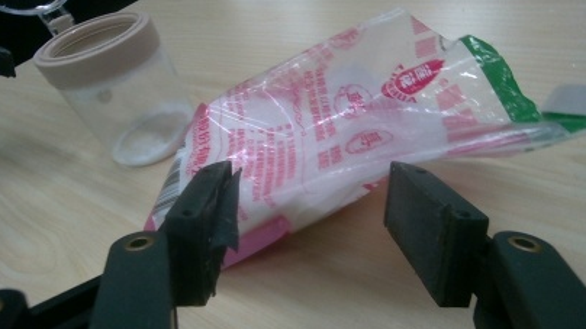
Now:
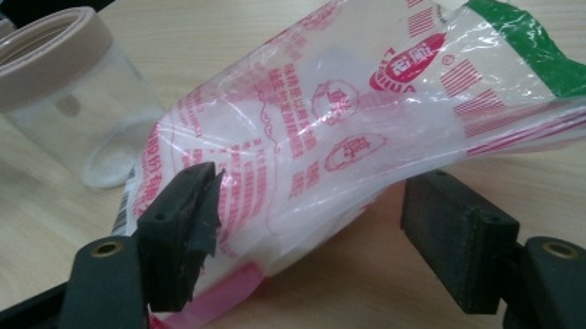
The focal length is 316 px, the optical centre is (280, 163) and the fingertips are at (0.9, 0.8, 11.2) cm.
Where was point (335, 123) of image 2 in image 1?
[352, 118]
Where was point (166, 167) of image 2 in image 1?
[213, 141]
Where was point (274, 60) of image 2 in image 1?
[308, 65]
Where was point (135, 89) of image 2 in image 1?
[172, 83]
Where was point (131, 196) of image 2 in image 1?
[184, 161]
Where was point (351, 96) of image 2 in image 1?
[366, 98]
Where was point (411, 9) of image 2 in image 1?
[417, 35]
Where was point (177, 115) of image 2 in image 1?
[225, 101]
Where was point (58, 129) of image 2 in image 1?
[106, 110]
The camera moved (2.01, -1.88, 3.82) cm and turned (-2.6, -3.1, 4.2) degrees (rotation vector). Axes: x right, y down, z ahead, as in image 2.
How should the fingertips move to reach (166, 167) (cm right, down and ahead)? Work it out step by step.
Same point in image 1: (213, 141)
Lens distortion: small
Without the rotation = (213, 141) rotated by (2.6, 3.1, -4.2) degrees = (229, 131)
Shift in x = 229 - 166 = 63 px
Pixels from centre = 229 - 280 = -51 px
Depth = (focal length * move right - pixels from centre * move ahead) / shift = (316 * 2.01 - (-51) * 3.82) / 63 = (635.16 - (-194.82)) / 63 = 829.98 / 63 = 13.2 cm
Right of the camera = (x - centre x) * depth / focal length = (166 - 280) * 13.2 / 316 = -4.8 cm
Down from the camera = (y - centre y) * depth / focal length = (167 - 163) * 13.2 / 316 = 0.2 cm
Offset = (right, down, depth) - fingertips = (-4.8, 0.2, 13.2) - (0.9, 0.8, 11.2) = (-5.7, -0.6, 2.0) cm
Would the fingertips close on that exact spot? no
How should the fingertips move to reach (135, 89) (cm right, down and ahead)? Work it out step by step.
Same point in image 1: (172, 83)
Lens distortion: small
Without the rotation = (172, 83) rotated by (2.6, 3.1, -4.2) degrees = (184, 77)
Shift in x = 184 - 135 = 49 px
Pixels from centre = 184 - 280 = -96 px
Depth = (focal length * move right - pixels from centre * move ahead) / shift = (316 * 2.01 - (-96) * 3.82) / 49 = (635.16 - (-366.72)) / 49 = 1001.88 / 49 = 20.4 cm
Right of the camera = (x - centre x) * depth / focal length = (135 - 280) * 20.4 / 316 = -9.4 cm
Down from the camera = (y - centre y) * depth / focal length = (89 - 163) * 20.4 / 316 = -4.8 cm
Offset = (right, down, depth) - fingertips = (-9.4, -4.8, 20.4) - (0.9, 0.8, 11.2) = (-10.3, -5.6, 9.2) cm
Would the fingertips close on that exact spot? no
